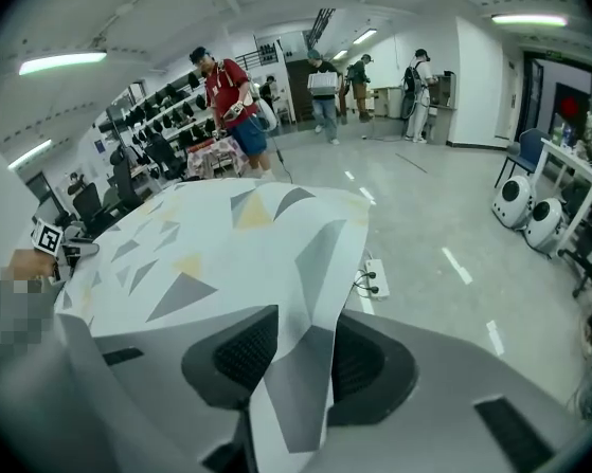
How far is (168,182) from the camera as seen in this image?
9.233ft

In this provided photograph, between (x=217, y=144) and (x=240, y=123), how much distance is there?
31.8 cm

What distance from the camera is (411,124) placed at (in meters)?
2.22

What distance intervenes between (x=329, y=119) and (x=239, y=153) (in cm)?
202.9

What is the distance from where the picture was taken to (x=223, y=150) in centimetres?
142.3

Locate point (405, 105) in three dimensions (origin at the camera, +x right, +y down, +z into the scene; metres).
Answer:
(1.968, -2.359, 2.025)

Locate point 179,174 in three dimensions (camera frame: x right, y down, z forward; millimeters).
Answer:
(-2156, -1134, 2465)

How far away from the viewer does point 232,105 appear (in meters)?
1.22

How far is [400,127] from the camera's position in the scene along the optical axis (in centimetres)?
280.9

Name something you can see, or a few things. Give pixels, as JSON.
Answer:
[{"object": "power strip", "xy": [374, 275]}]

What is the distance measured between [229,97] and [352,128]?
268.0cm

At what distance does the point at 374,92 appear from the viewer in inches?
125.05

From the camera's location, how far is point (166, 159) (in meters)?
2.16

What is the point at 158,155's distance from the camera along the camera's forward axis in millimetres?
2042
